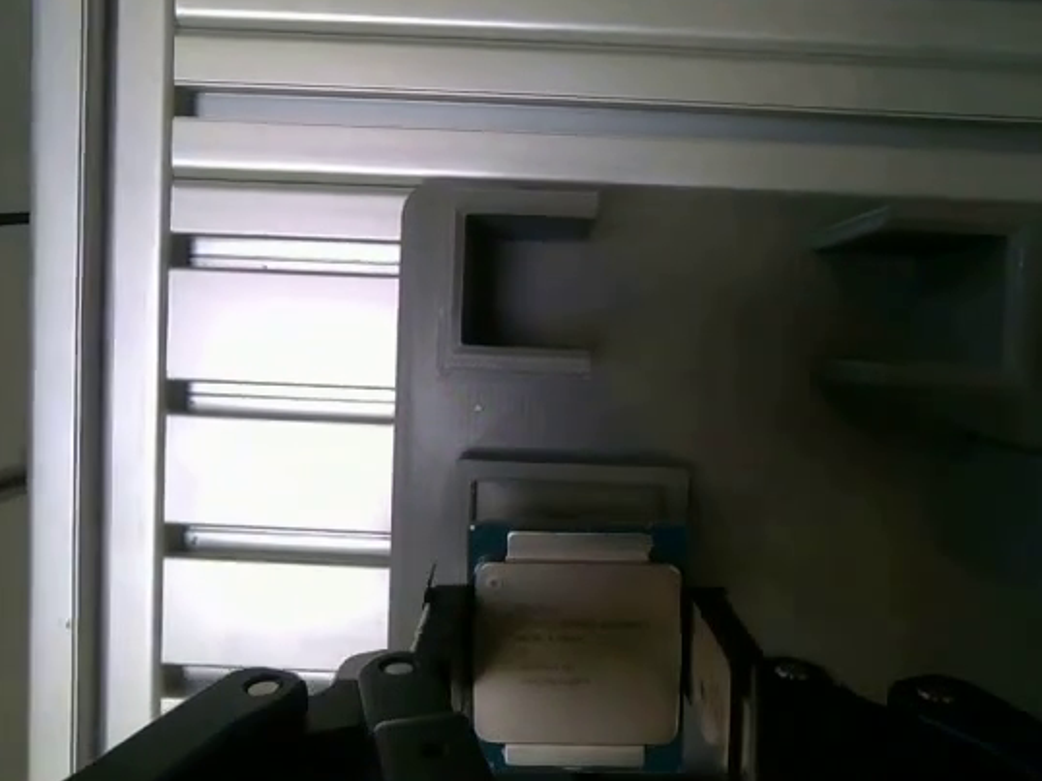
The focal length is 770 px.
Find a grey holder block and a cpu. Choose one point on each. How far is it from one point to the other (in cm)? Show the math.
Grey holder block: at (748, 390), depth ≈ 20.0 cm
Cpu: at (580, 640), depth ≈ 15.5 cm
Difference across the image ≈ 6.9 cm
Depth difference = 20.0 - 15.5 = 4.5 cm
Straight-line distance = √(difference across the image² + depth difference²) = √(6.9² + 4.5²) = 8.2 cm
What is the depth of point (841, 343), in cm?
20.0
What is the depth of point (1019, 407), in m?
0.201
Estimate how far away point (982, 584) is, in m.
0.203
